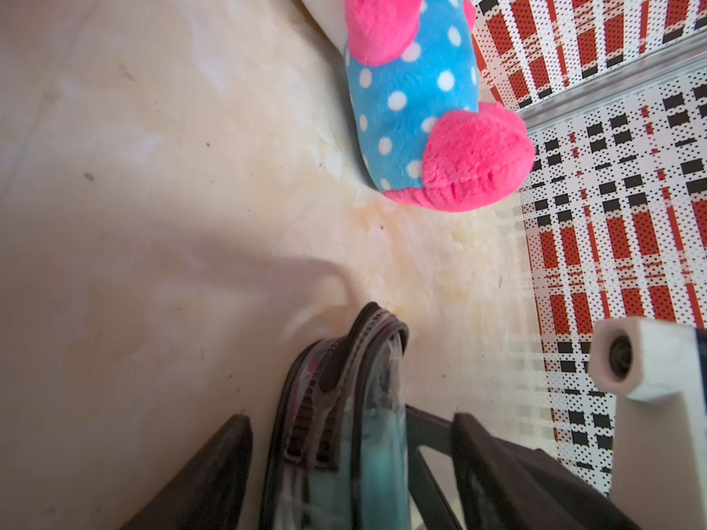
Check whether the spot at [85, 38] lies at a greater depth than the spot at [269, 170]. True or false?
False
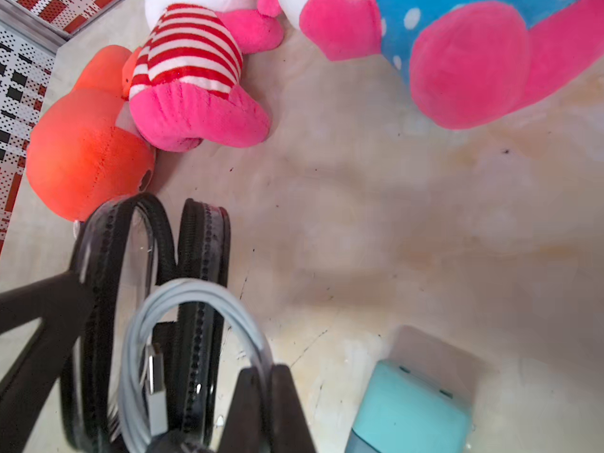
Check whether the spot at [163, 217] lies at a greater depth than the spot at [3, 150]. True or false?
False
